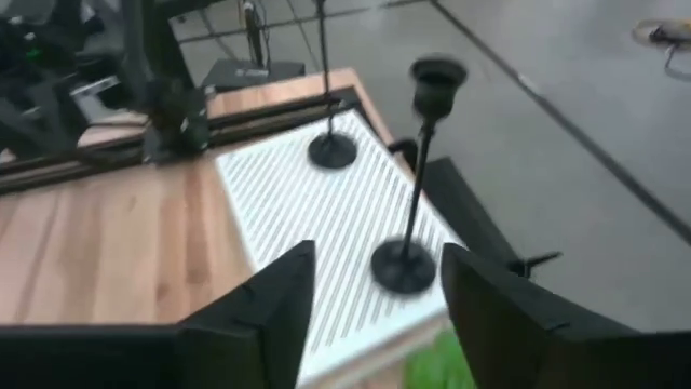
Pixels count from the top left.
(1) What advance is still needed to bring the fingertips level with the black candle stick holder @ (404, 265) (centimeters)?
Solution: 21.5 centimeters
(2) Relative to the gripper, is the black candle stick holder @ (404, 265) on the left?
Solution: no
